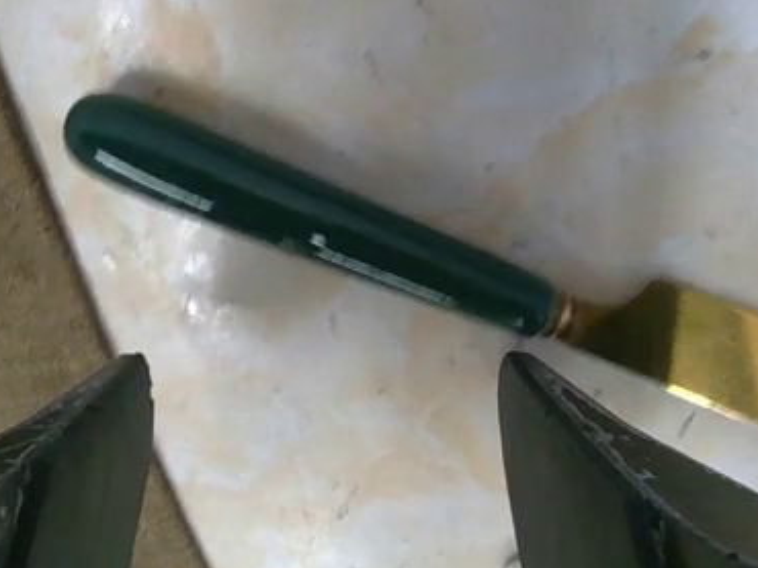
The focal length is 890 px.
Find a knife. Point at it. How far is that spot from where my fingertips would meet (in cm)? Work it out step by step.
Where the fingertips would meet: pixel (325, 372), depth ≈ 14.9 cm
Knife: pixel (736, 361), depth ≈ 13.8 cm
Ahead = object depth − fingertip depth = 13.8 − 14.9 = -1.1 cm
Right of the fingertips ≈ 6.5 cm
Down from the fingertips ≈ -0.3 cm
Total distance = √(ahead² + right² + down²) = √((-1.1)² + 6.5² + (-0.3)²) = 6.6 cm
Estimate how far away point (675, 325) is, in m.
0.139
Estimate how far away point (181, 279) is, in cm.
16.1
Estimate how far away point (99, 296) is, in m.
0.167
